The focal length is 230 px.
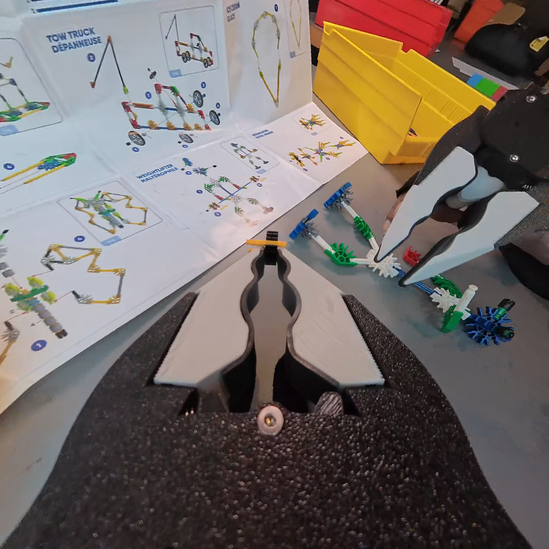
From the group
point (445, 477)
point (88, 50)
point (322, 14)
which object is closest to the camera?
point (445, 477)

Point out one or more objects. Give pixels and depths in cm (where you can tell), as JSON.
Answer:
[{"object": "small black toothed connector", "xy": [271, 248], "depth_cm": 14.4}, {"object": "printed instruction sheet", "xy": [119, 148], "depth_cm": 25.2}, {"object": "blue rod", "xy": [421, 286]}, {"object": "rod-and-connector model", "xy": [386, 261]}]

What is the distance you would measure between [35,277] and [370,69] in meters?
0.499

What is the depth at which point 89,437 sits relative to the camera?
0.172 ft

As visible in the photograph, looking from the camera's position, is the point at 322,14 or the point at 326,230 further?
the point at 322,14

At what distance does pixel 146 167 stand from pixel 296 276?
0.240 metres

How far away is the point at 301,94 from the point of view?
401 mm

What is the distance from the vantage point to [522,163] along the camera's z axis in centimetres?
16.3

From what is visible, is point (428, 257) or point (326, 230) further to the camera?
point (326, 230)

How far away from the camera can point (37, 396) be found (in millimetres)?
132

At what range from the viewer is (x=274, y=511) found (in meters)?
0.040

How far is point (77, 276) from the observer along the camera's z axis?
6.68 inches

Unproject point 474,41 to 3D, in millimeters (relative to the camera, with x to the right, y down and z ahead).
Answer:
(899, -1048, 1037)

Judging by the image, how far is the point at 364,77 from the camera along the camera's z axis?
1.239 ft

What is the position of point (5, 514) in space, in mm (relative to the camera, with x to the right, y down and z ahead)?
(-125, 112, 107)

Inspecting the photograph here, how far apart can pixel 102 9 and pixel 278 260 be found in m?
0.258

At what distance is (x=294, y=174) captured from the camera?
0.316 meters

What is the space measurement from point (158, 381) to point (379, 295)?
0.221m
